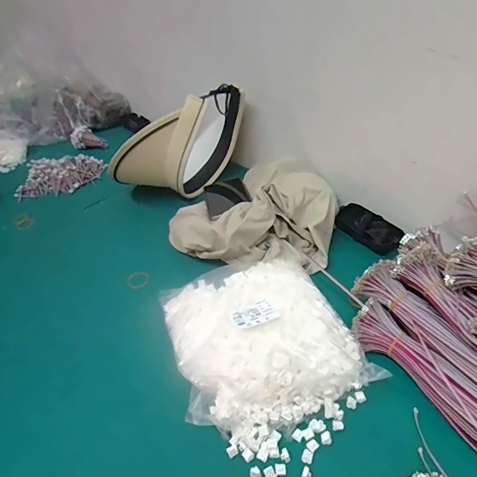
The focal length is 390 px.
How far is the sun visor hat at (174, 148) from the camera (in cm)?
70.0
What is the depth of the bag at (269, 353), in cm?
44.3
